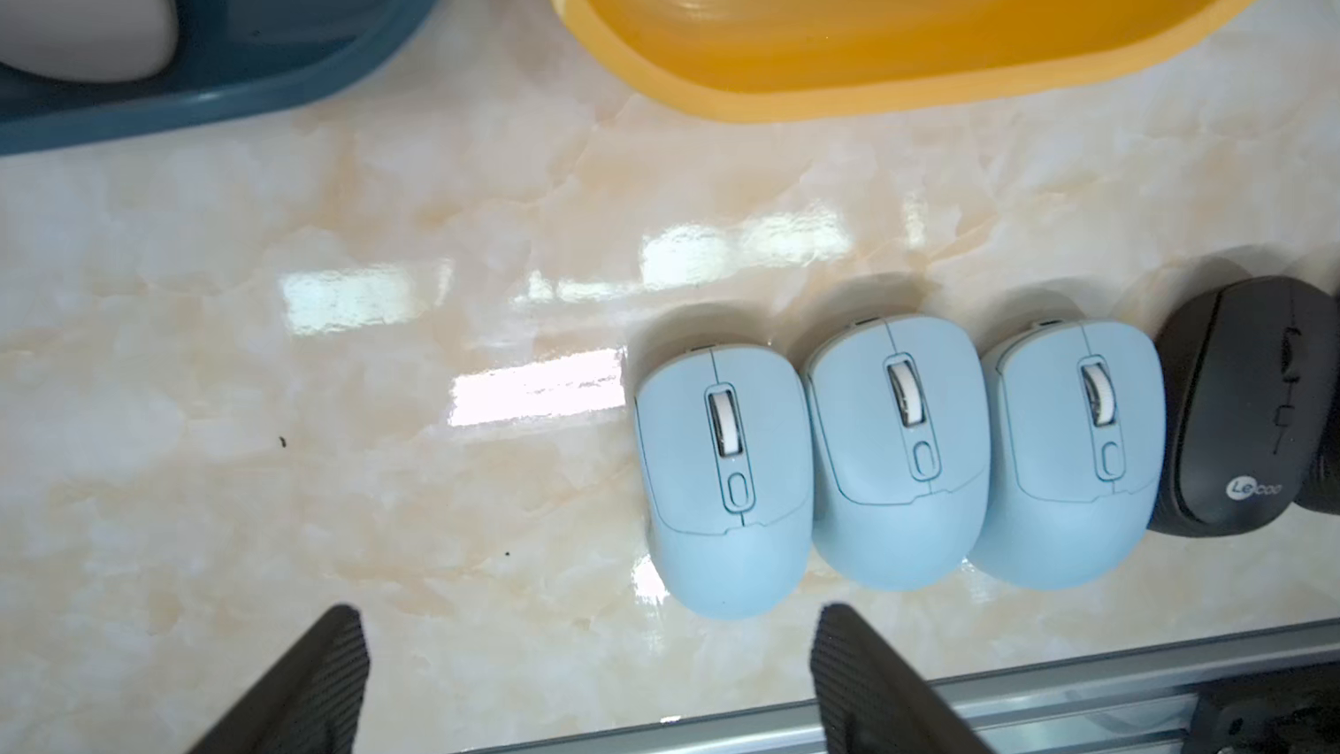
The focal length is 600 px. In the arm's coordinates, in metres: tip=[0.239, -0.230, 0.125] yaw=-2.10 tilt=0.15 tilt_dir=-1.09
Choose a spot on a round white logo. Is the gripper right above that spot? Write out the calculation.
Round white logo: at (1237, 492)
Where the gripper would land: (567, 340)
Offset right in the picture ~ 0.238 m
Offset up in the picture ~ -0.051 m
Picture right, in the arm's axes = (cos(yaw), sin(yaw)) = (cos(-2.10), sin(-2.10)) = (-0.505, -0.863)
Picture up, in the arm's axes = (-sin(yaw), cos(yaw)) = (0.863, -0.505)
Move = offset right * picture right + offset up * picture up = 0.238 * (-0.505, -0.863) + (-0.051) * (0.863, -0.505) = (-0.164, -0.180) m
New position = tip + move = (0.239, -0.230) + (-0.164, -0.180) = (0.075, -0.410) m
Distance to move = sqrt((-0.164)**2 + (-0.180)**2) = 0.244 m
Lined up (within 0.02 m)? 0.244 >= 0.02, so no
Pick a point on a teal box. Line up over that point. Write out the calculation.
Teal box: at (121, 126)
Where the gripper would land: (567, 340)
Offset right in the picture ~ -0.086 m
Offset up in the picture ~ 0.072 m
Picture right, in the arm's axes = (cos(yaw), sin(yaw)) = (cos(-2.10), sin(-2.10)) = (-0.505, -0.863)
Picture up, in the arm's axes = (-sin(yaw), cos(yaw)) = (0.863, -0.505)
Move = offset right * picture right + offset up * picture up = -0.086 * (-0.505, -0.863) + 0.072 * (0.863, -0.505) = (0.106, 0.038) m
New position = tip + move = (0.239, -0.230) + (0.106, 0.038) = (0.345, -0.192) m
Distance to move = sqrt(0.106**2 + 0.038**2) = 0.113 m
Already lined up (within 0.02 m)? 0.113 >= 0.02, so no
